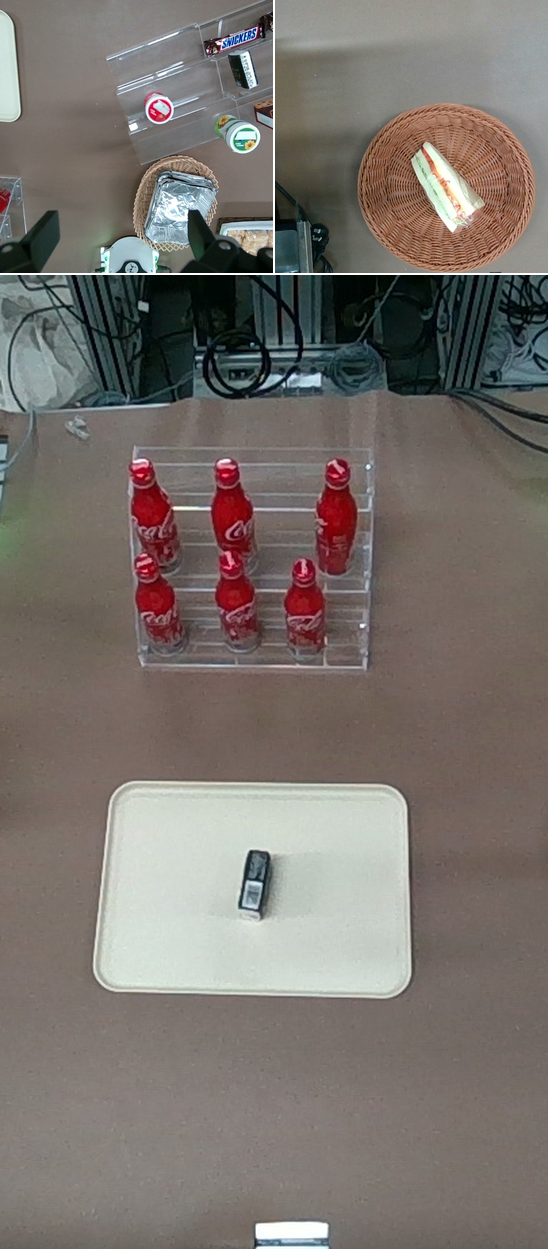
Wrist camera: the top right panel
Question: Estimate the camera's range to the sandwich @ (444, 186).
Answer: Approx. 41.6 cm

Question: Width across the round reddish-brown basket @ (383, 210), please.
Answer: Approx. 29.1 cm

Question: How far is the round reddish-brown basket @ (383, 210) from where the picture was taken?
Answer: Approx. 50.2 cm

